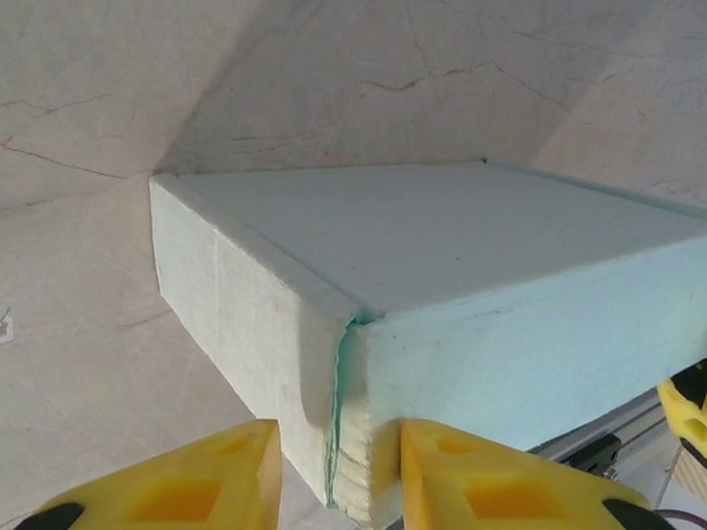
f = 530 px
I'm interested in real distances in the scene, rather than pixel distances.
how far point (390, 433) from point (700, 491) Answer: 0.728m.
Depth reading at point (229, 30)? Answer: 0.152m.
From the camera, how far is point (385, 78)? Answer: 0.192m.
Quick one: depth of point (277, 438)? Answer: 0.086m.
